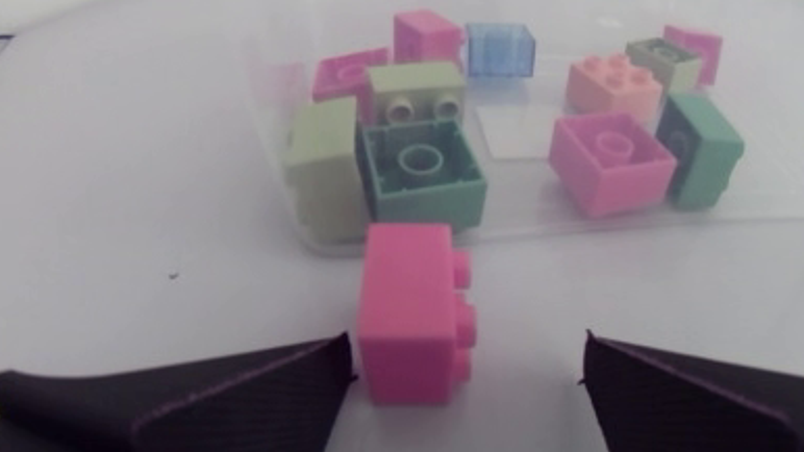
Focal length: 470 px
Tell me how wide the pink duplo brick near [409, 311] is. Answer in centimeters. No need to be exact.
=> 2 centimeters
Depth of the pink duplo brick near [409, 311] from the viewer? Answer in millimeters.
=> 91 millimeters
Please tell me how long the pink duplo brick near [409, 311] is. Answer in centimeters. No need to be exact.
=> 4 centimeters
